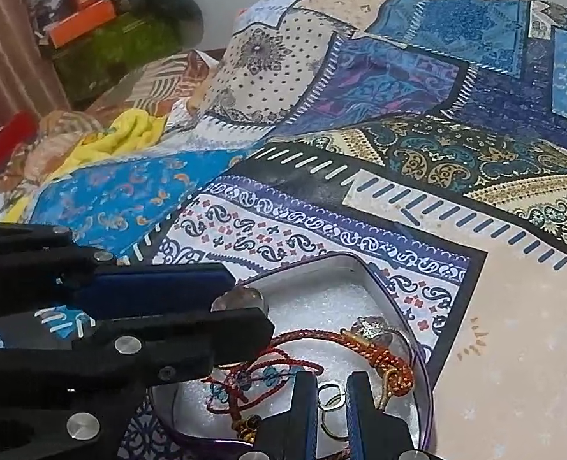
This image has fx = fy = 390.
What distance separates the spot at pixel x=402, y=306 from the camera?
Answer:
about 0.175 m
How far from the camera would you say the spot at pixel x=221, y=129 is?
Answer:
about 0.515 m
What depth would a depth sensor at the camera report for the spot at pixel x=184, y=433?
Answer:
about 0.114 m
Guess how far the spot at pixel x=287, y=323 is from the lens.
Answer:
about 0.151 m
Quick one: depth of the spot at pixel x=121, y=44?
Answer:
about 1.415 m
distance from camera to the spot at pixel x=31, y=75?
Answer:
about 1.484 m
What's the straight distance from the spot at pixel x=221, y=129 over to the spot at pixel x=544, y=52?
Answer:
about 0.499 m
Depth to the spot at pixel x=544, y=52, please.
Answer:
about 0.467 m
